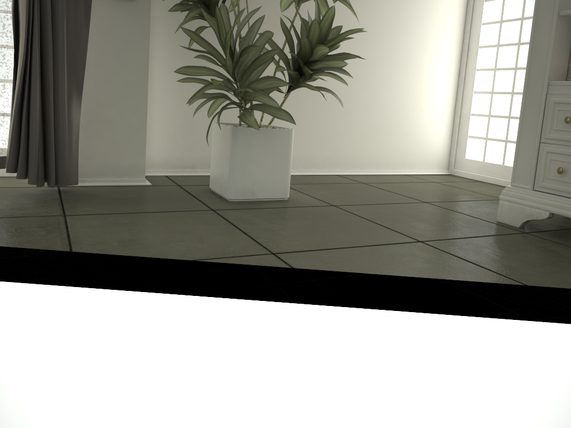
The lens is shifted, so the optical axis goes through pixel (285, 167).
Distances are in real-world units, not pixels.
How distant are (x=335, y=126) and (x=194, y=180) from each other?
1119 mm

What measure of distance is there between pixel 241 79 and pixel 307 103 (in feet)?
3.64

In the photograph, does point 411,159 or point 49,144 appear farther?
point 411,159

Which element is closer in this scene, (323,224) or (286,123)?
(323,224)

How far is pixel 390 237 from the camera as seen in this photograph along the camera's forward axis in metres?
1.88

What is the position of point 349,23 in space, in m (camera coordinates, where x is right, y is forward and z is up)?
(0.44, 3.36, 0.99)

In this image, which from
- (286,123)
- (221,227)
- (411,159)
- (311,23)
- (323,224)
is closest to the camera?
(221,227)

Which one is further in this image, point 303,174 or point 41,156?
point 303,174

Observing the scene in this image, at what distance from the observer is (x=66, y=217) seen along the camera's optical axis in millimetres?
1836

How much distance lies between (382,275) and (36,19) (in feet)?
5.52

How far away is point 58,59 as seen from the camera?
83.5 inches

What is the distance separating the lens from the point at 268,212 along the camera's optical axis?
2.17m

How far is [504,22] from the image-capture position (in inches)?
138

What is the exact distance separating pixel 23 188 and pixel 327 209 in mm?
1413

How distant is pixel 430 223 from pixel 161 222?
1.15 m

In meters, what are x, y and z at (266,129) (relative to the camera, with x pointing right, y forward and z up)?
(-0.09, 2.35, 0.18)

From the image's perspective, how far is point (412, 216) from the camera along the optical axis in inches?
90.0

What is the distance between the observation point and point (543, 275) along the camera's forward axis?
156 centimetres

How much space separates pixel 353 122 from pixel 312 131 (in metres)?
0.34

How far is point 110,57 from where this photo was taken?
2439mm

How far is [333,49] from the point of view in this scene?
250cm

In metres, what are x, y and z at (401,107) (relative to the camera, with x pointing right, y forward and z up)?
(0.87, 3.67, 0.45)

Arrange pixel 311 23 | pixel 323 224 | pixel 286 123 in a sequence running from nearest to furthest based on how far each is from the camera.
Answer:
pixel 323 224 → pixel 311 23 → pixel 286 123
